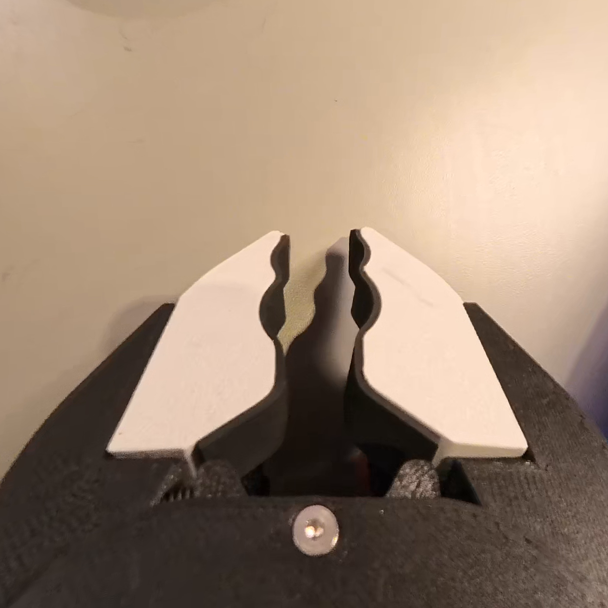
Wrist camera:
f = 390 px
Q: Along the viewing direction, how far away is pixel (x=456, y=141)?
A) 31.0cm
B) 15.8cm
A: B)
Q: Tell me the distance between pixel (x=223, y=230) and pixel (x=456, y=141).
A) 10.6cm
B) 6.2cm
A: A)
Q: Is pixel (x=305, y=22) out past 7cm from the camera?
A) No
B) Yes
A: B)
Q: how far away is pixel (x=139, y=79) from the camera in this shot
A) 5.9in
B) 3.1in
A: A)
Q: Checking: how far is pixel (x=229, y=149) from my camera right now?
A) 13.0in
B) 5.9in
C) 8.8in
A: B)
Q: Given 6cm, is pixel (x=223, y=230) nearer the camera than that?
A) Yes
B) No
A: B)
